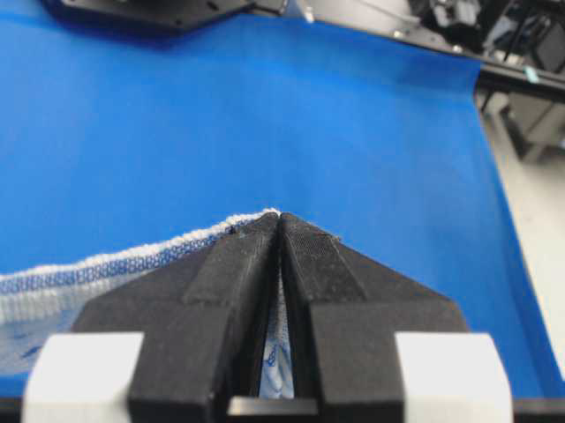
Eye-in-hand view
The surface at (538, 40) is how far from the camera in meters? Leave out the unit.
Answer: 1.578
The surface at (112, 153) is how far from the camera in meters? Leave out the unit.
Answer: 0.378
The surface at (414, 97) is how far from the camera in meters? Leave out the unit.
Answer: 0.493
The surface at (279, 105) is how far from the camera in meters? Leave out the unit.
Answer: 0.446
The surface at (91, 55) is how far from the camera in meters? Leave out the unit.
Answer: 0.420
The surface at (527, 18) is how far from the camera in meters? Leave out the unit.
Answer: 1.648
